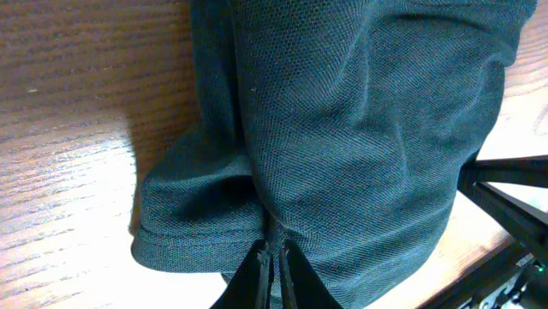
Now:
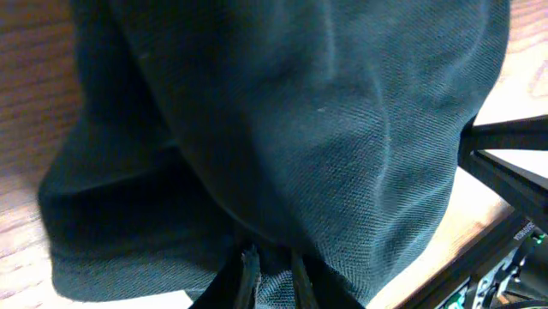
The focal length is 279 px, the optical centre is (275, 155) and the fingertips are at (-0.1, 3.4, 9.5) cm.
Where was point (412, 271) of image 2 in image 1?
[418, 285]
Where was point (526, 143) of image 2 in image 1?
[525, 179]
